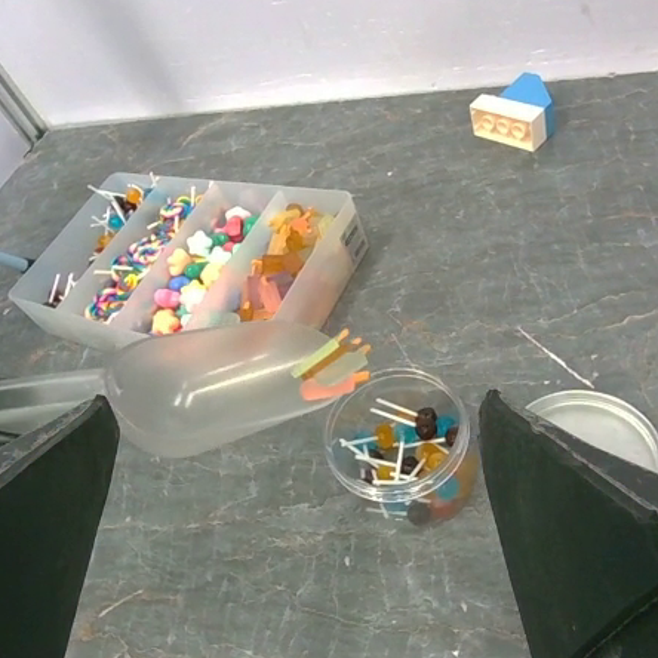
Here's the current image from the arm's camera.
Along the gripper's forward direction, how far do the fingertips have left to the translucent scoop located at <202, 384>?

8.5 centimeters

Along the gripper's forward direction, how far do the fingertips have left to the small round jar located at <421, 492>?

6.7 centimeters

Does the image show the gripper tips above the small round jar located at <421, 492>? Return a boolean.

true

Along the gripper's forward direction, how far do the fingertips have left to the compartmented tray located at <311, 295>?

24.9 centimeters

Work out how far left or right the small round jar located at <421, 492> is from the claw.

6.4 centimeters to the right

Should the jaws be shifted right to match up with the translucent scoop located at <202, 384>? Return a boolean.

false

